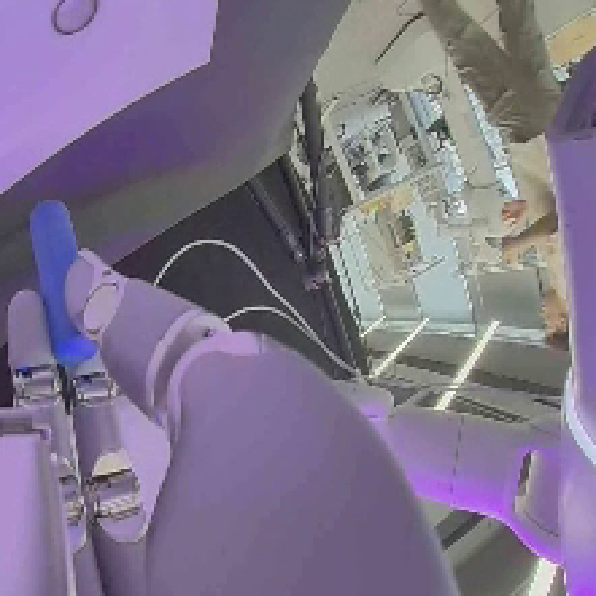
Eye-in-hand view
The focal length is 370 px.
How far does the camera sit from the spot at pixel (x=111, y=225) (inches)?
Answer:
16.9 inches.
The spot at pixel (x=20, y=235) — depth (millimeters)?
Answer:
275 millimeters.
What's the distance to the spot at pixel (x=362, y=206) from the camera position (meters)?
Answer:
3.298 meters.
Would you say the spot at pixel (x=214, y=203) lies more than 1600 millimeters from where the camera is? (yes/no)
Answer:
No.
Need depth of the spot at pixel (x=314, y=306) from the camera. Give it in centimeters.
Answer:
74.8 centimeters.
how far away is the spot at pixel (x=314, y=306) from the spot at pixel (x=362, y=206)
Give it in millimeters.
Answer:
2691 millimeters.
